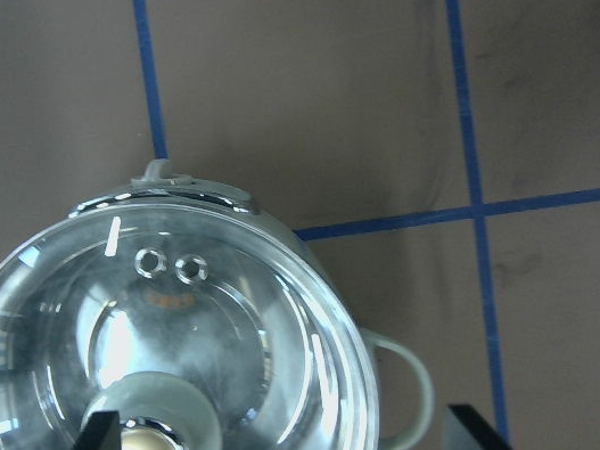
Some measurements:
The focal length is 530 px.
Would the gripper still be short of the pot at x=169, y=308 after advancing 300 millimetres in the direction it points?
=> No.
lateral delta fingertips to the pot
No need to be exact.
=> 58 millimetres to the left.
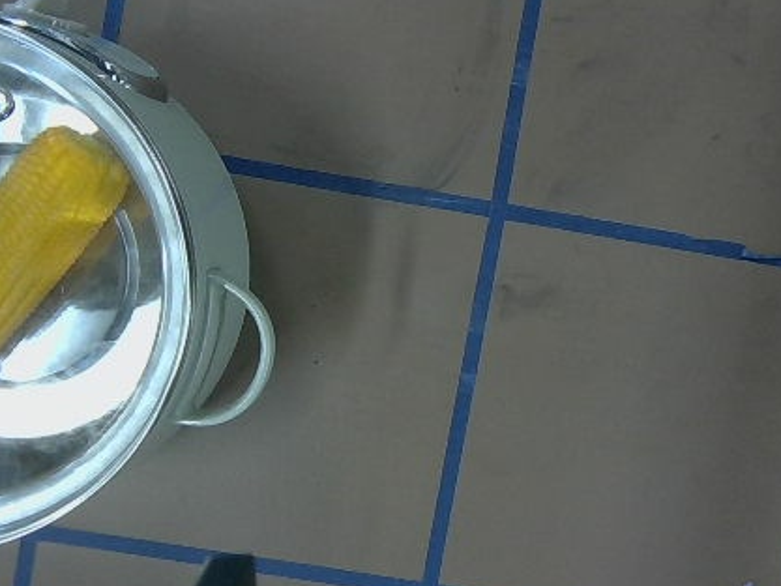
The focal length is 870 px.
Would the gripper still be short of the pot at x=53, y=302 after advancing 130 millimetres in the direction it points?
=> Yes.
lateral delta fingertips to the pot
No need to be exact.
=> 213 millimetres to the left.
